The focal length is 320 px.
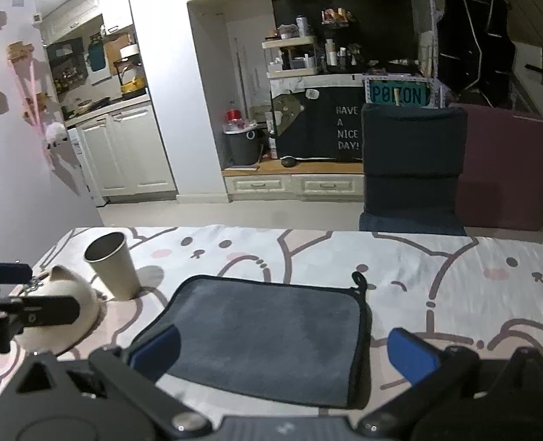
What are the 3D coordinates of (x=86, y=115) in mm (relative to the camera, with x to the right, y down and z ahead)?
(-1598, -944, 2351)

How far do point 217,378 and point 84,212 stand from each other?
1.17 metres

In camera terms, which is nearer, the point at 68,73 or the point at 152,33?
the point at 152,33

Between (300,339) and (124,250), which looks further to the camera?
(124,250)

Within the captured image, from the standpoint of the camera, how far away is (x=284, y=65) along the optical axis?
1902 millimetres

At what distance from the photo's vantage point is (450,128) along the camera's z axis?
3.142ft

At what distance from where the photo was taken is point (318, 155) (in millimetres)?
2139

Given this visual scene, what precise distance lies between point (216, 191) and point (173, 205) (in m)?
0.43

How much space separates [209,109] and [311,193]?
35.96 inches

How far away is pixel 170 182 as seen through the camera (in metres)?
2.52

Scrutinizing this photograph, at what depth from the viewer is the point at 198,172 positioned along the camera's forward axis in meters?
2.37

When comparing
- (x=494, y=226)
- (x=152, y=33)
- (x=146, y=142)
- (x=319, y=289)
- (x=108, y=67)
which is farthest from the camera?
(x=108, y=67)

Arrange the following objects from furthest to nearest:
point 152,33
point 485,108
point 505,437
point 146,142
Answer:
point 146,142 → point 152,33 → point 485,108 → point 505,437

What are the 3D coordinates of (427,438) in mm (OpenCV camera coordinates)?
(28, 39, 43)

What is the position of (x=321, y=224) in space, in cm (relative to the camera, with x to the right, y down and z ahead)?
(31.1, 2.2, 198.6)

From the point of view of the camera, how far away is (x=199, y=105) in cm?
205.8

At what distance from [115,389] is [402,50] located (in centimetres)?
237.4

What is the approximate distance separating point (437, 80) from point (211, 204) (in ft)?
5.90

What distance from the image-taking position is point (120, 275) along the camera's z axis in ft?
1.61

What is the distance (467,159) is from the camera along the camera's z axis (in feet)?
4.95

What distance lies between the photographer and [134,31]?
1.92 metres

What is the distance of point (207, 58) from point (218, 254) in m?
1.86

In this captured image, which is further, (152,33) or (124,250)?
(152,33)
